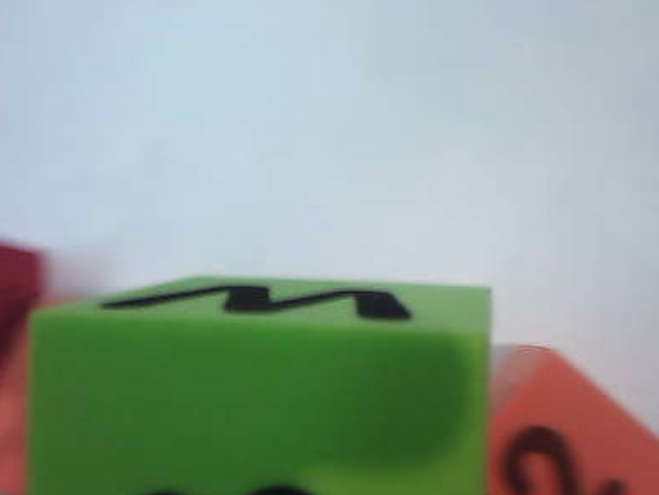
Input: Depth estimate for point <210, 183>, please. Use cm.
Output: Roughly 26.4 centimetres.
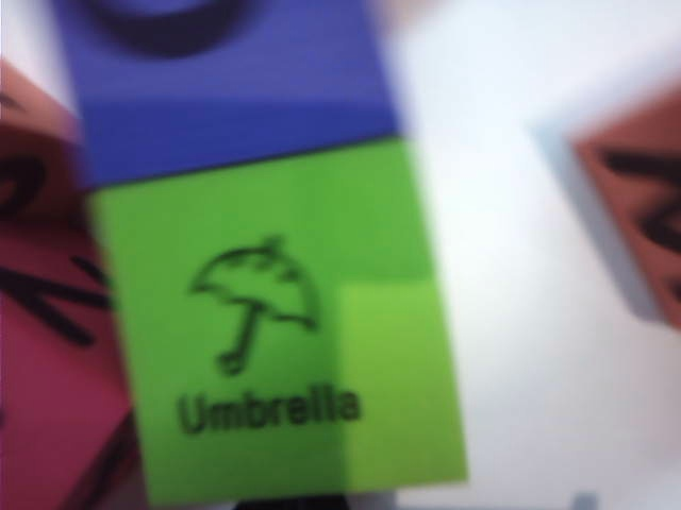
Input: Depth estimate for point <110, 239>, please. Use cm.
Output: Roughly 6.7 centimetres.
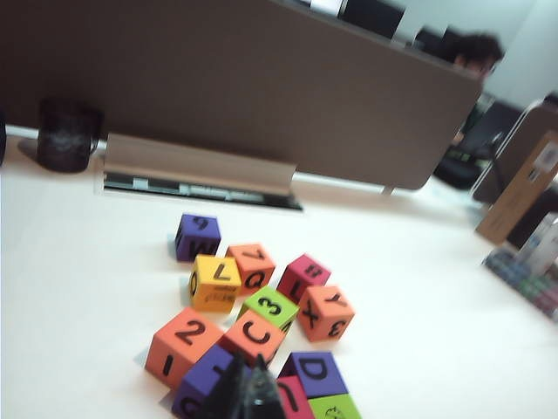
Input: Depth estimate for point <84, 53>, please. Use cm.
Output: Roughly 61.6 centimetres.
